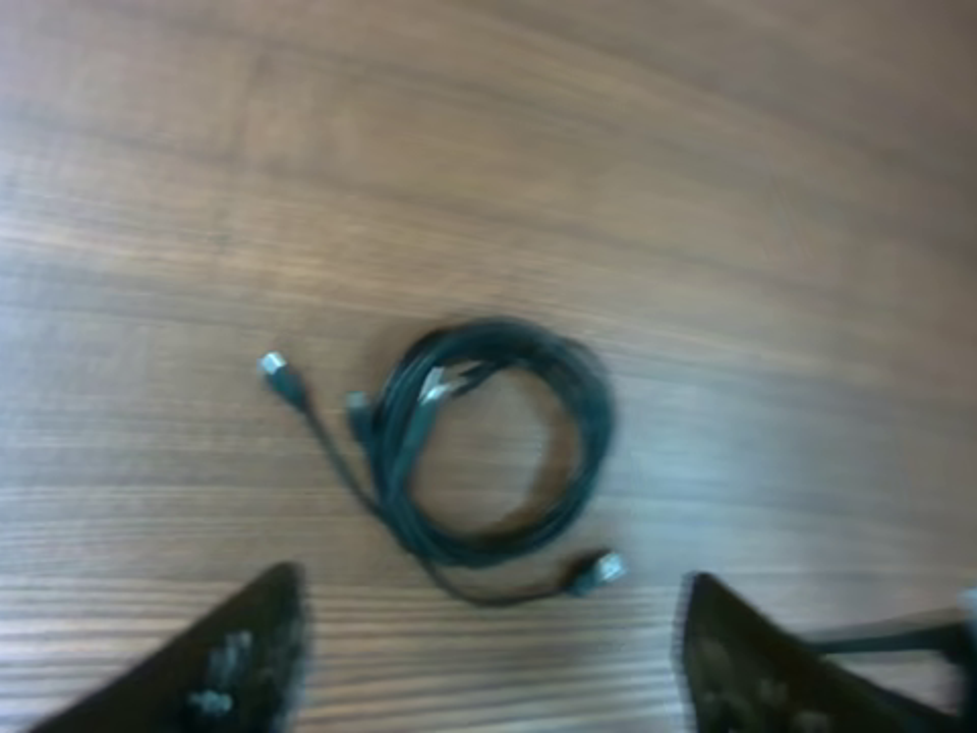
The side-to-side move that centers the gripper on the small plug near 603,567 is 5 centimeters right.
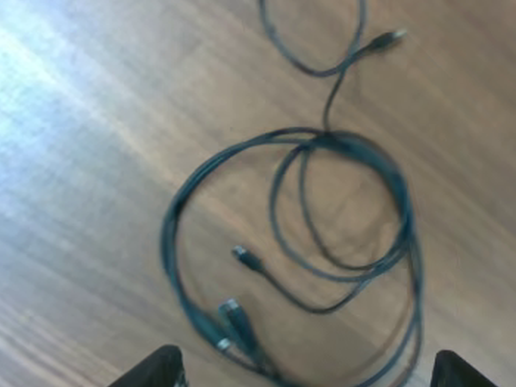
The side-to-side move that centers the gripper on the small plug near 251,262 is 5 centimeters left.
